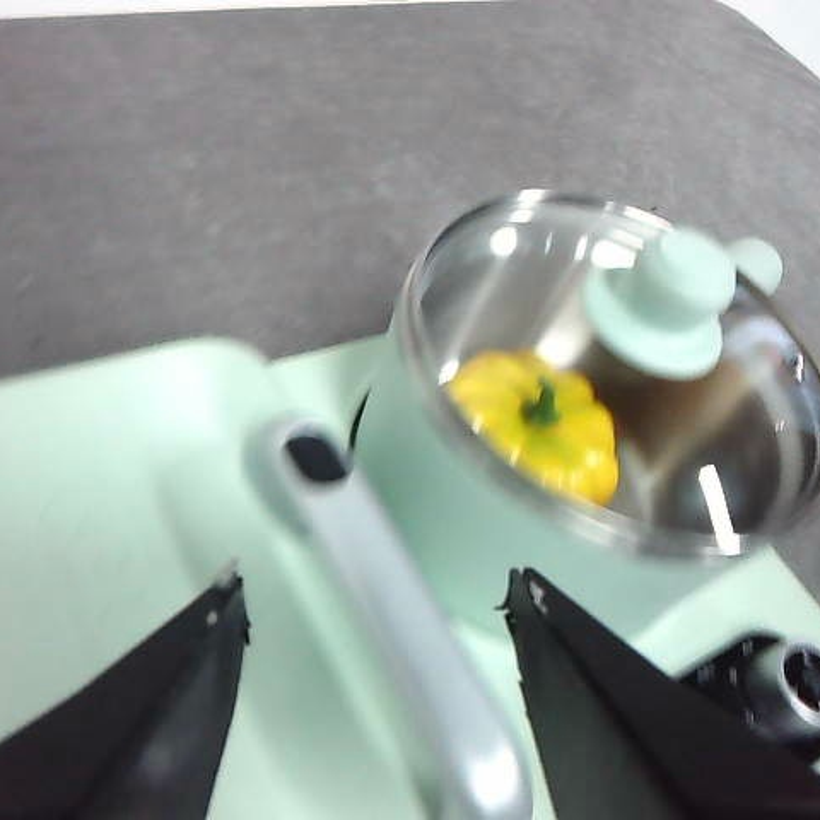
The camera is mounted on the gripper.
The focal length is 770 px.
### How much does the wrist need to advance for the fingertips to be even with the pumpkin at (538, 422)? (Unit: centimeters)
16.6 cm.

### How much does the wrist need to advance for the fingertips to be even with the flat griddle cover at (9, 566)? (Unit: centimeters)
9.4 cm.

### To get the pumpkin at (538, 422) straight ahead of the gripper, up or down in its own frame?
Down.

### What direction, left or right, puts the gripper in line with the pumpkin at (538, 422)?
Right.

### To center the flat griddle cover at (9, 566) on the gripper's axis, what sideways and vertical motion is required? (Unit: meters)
Left: 0.110 m, down: 0.053 m.

